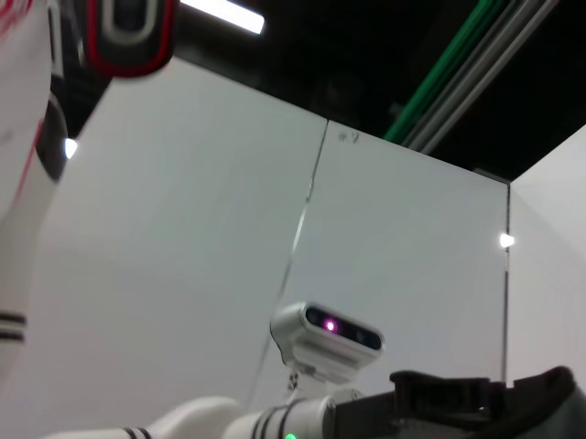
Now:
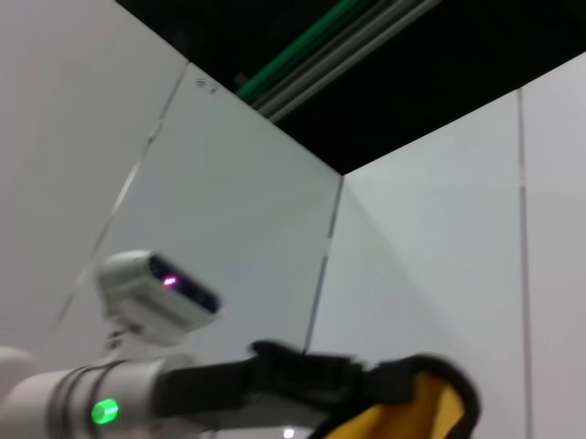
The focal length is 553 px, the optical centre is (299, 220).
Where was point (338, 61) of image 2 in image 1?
[490, 62]
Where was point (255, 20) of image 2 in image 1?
[397, 50]
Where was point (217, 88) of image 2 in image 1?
[358, 136]
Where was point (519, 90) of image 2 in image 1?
out of view
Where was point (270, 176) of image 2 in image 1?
[428, 203]
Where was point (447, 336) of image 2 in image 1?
out of view
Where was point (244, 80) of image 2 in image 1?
[399, 109]
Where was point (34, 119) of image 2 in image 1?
[211, 208]
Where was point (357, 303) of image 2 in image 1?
[549, 314]
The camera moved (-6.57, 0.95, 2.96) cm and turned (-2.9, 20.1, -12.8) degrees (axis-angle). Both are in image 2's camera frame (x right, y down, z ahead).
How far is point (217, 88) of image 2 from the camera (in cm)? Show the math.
In image 1: (358, 136)
Lens distortion: small
With the camera's turn undone = (358, 136) rotated by (2.9, -20.1, 12.8) degrees = (184, 99)
Disparity in x = 184 − 217 = -33 px
Pixels from centre = 184 − 299 = -115 px
Depth = (focal length × move right − pixels from centre × move ahead) / disparity = (553 × (-6.57) − (-115) × 2.96) / (-33) = (-3633.21 − (-340.4)) / (-33) = -3292.81 / (-33) = 99.8 cm
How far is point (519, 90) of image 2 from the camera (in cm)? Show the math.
In image 1: out of view, so can't triangulate
Depth ≈ 89.1 cm
